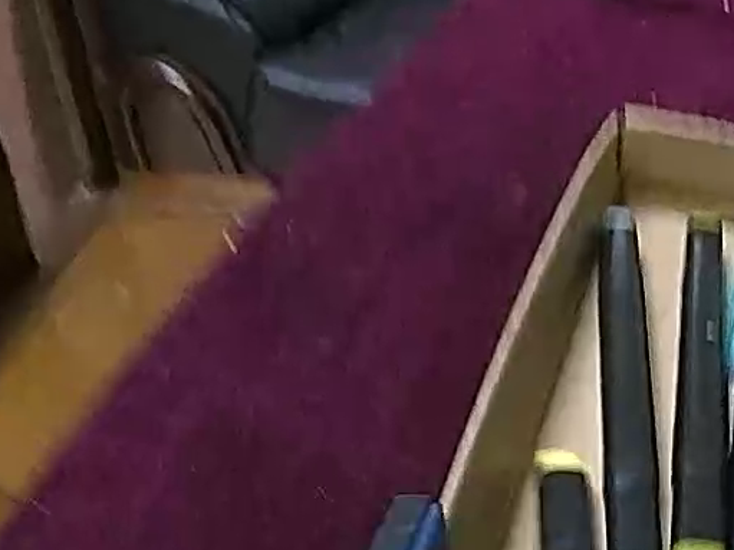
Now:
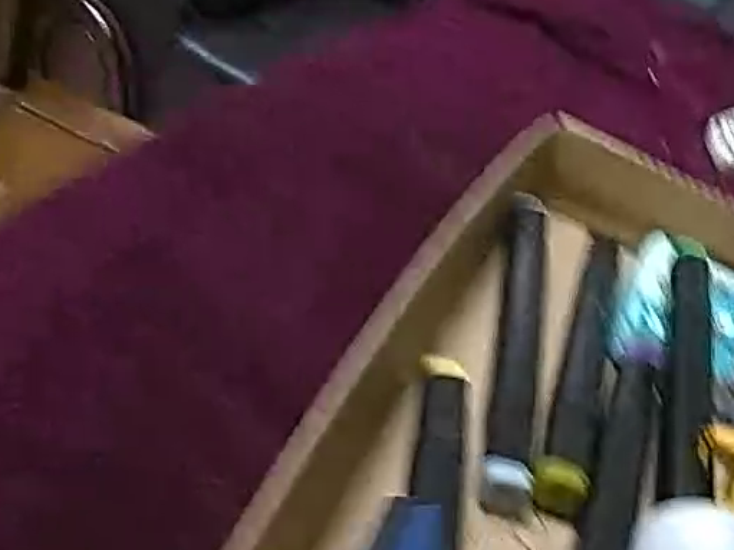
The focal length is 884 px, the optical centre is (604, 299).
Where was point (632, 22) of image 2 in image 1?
out of view
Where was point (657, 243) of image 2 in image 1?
out of view
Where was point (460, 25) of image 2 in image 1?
[507, 16]
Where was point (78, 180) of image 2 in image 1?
[143, 355]
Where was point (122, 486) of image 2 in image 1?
out of view
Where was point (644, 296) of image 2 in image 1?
out of view
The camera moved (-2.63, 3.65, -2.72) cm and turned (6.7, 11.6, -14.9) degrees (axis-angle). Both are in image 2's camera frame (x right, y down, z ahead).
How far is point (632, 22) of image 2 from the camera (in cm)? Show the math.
Match in image 1: out of view, so can't triangulate
Depth ≈ 61.9 cm
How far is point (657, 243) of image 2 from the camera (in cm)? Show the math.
Match in image 1: out of view, so can't triangulate
Depth ≈ 32.4 cm
